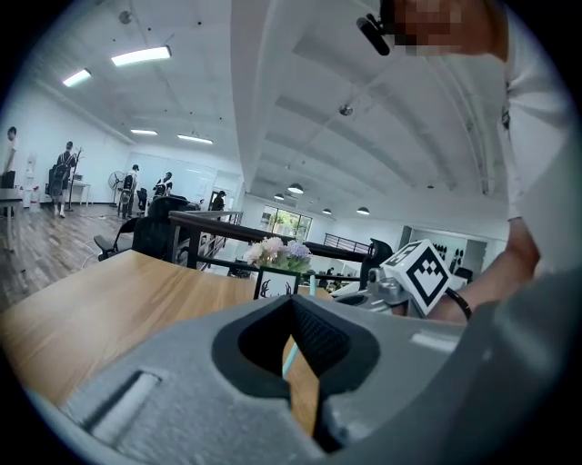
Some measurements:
Query: Is the surface at <372, 257> nearer the camera than the surface at <323, 238> is? (yes/no)
Result: Yes
Query: Camera distance of the surface at <219, 123>? No need to be exact. Tell me briefly.
Result: The estimated depth of the surface at <219, 123> from the camera is 11 feet.
Query: Estimate how far the surface at <175, 298> lies from the surface at <372, 257> in the physical scene. No need to be exact. Tell me briefly.
Result: A string stretched from the surface at <372, 257> to the surface at <175, 298> would measure 4 feet.
Query: The surface at <228, 147> is how far from the surface at <323, 238>? No need to be exact. Tell me briefly.
Result: Measured in 3D, the distance from the surface at <323, 238> to the surface at <228, 147> is 20 feet.
Query: What's the range from the camera to the surface at <248, 141>? No need to be exact. Tell me briefly.
Result: Measured from the camera, the surface at <248, 141> is 7 feet away.
